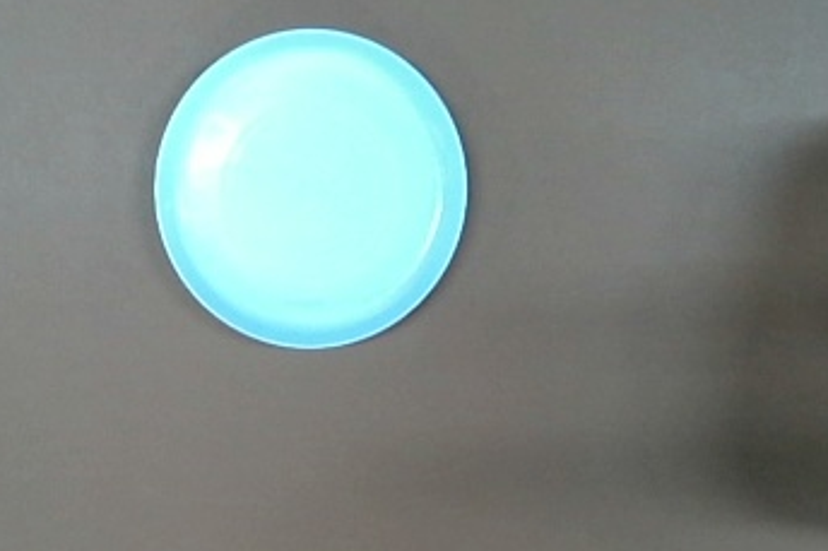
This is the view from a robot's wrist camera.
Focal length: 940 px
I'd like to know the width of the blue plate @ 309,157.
18.5cm
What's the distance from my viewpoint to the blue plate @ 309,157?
56.1cm
